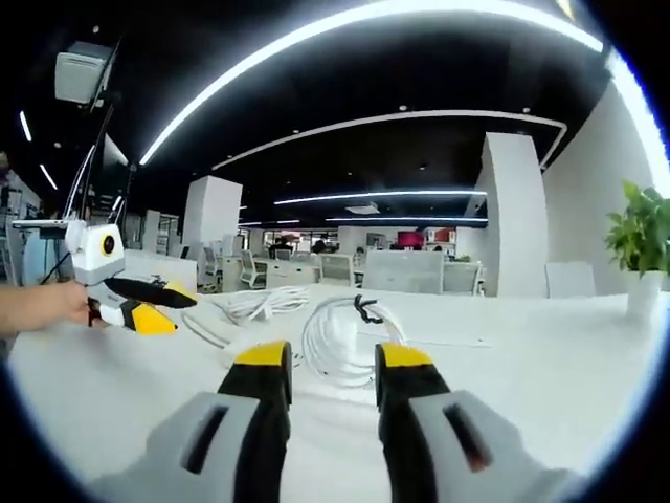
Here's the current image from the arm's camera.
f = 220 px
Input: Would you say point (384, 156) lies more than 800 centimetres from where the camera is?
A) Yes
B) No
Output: B
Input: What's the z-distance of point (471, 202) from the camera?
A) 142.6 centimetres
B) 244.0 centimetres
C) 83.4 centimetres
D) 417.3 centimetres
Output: D
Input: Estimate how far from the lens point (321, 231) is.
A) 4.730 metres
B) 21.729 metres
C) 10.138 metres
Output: A
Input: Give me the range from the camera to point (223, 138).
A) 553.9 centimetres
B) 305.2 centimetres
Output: B
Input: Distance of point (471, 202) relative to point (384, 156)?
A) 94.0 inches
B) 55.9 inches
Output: A
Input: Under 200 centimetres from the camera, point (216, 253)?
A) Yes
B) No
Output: B
